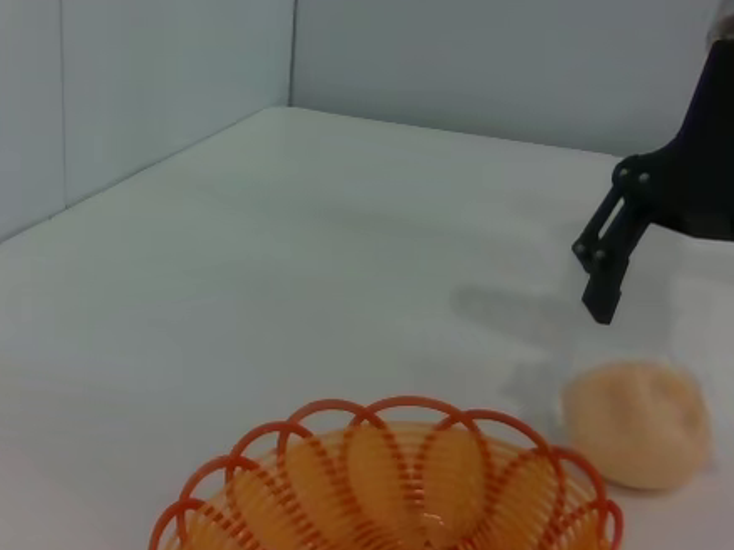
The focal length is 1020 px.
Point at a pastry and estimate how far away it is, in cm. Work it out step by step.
Pixel: (640, 423)
Edge pixels: (637, 361), (637, 490)
Span in the image = 490 - 361 = 129 px
Real span ≈ 5.5 cm
Depth = focal length × real span / span in the image = 1020 × 5.5 / 129 = 43.5 cm
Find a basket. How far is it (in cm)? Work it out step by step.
Pixel: (387, 525)
Edge pixels: (168, 507), (619, 507)
Span in the image = 619 - 168 = 451 px
Real span ≈ 15.7 cm
Depth = focal length × real span / span in the image = 1020 × 15.7 / 451 = 35.5 cm
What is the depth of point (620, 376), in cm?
45.0
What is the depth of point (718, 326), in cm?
60.2
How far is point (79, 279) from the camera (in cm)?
62.6
